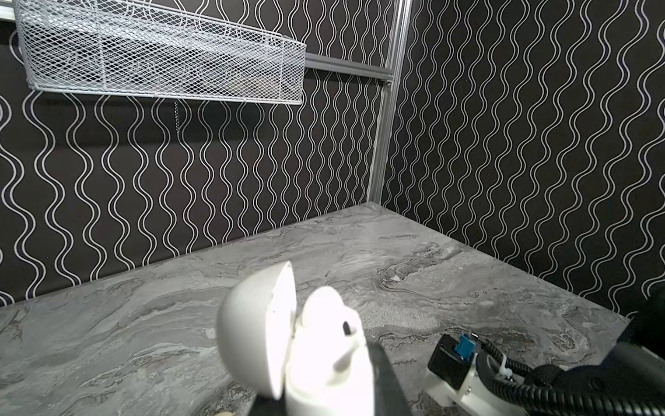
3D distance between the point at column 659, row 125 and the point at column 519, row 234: 325 mm
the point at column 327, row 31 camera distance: 740 mm
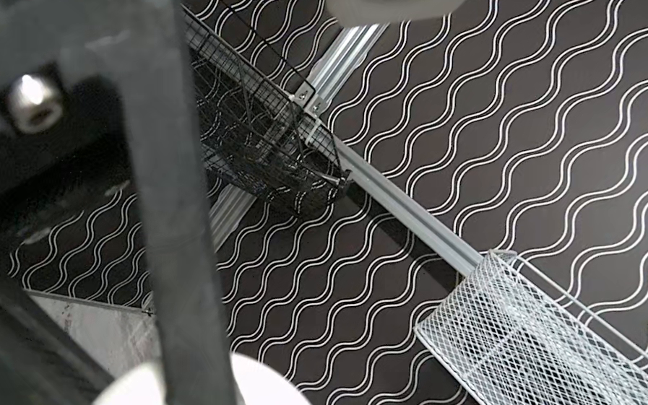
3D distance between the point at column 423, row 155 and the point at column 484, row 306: 275 mm
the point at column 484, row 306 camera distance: 505 mm
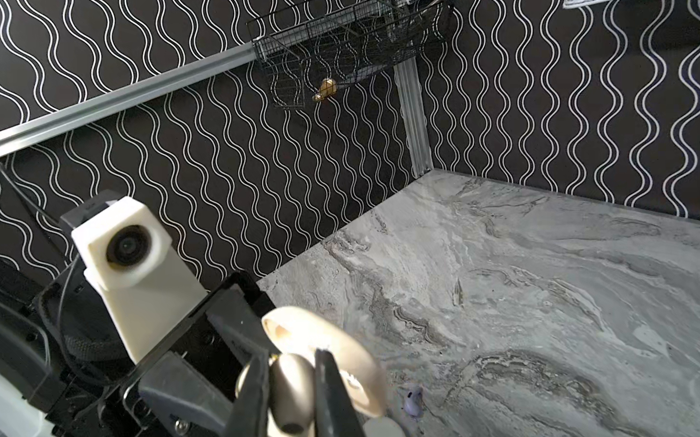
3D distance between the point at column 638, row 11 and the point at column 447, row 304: 459 mm
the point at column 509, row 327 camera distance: 456 mm
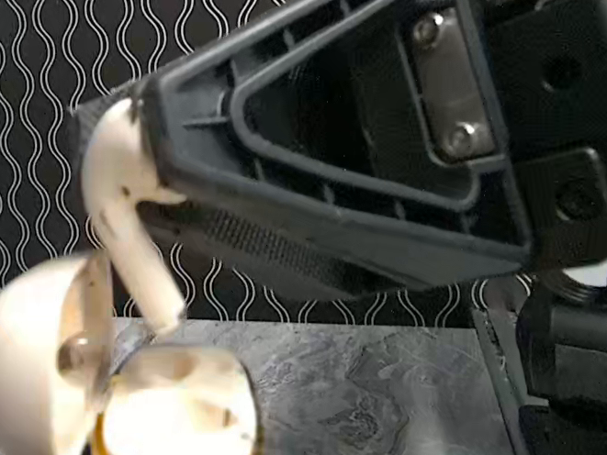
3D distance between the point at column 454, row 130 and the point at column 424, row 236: 26 mm
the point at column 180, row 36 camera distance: 737 mm
